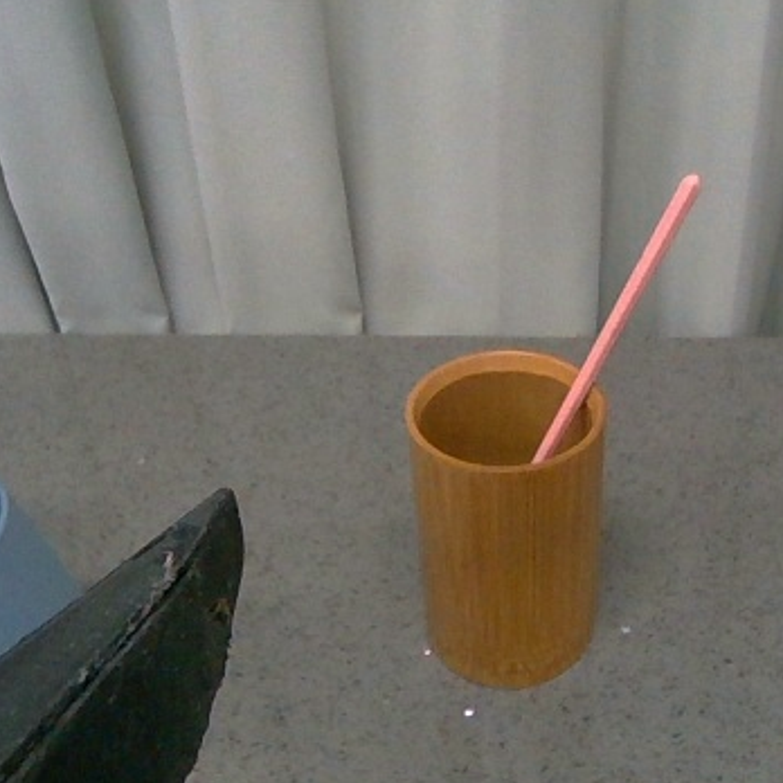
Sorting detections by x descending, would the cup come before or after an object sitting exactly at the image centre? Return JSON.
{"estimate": "before"}
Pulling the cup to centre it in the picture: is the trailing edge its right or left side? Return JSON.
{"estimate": "right"}
